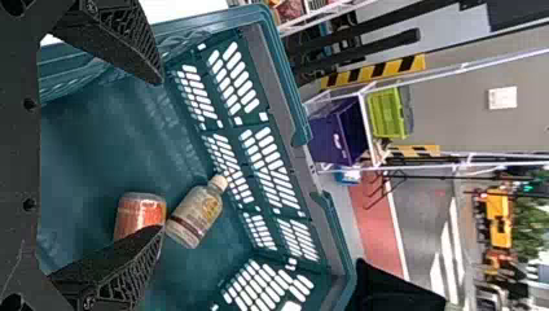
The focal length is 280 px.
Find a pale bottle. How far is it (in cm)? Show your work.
Position in the image: (196, 214)
Opposite edges: (176, 241), (222, 176)
Size in pixels = sqrt((222 - 176)**2 + (241 - 176)**2) = 80 px
Real size ~ 13.8 cm
Distance = focal length * real size / size in pixels = 280 * 13.8 / 80 = 48.3 cm
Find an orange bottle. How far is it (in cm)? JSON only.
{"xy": [139, 213], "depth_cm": 39.1}
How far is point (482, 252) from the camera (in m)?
5.701
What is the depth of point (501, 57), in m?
1.479
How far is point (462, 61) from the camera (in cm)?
168.6
